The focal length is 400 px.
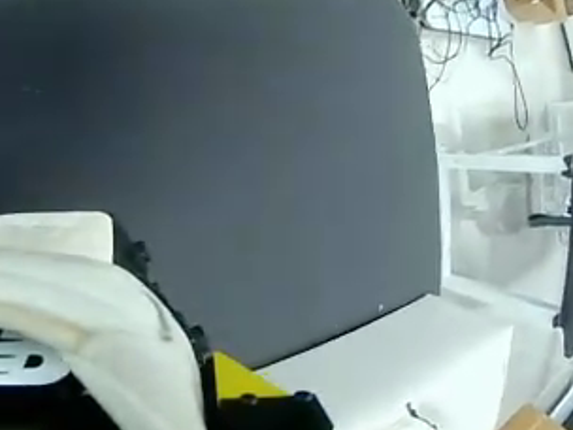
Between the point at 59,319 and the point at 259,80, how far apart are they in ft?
1.08

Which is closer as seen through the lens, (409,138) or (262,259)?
(262,259)

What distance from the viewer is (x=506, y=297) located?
1.33m

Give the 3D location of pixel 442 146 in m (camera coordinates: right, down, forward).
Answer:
(0.694, -0.290, 1.632)

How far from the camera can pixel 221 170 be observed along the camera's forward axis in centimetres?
35.1

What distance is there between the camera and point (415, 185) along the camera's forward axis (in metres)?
0.47

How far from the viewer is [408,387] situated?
1.074 ft

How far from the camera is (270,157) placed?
1.227ft

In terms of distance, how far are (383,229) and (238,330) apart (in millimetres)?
201

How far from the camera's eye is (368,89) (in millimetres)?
426

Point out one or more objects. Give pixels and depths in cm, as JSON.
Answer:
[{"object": "white shoebox", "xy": [430, 385], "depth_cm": 33.2}]

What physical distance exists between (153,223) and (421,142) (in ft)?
1.10

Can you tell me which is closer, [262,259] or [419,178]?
[262,259]

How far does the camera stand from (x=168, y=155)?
1.071 ft

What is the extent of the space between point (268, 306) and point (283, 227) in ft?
0.26

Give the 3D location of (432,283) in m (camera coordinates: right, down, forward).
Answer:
(0.204, 0.091, 0.514)

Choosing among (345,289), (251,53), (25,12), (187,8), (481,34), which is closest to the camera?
(25,12)

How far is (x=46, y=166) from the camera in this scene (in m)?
0.28
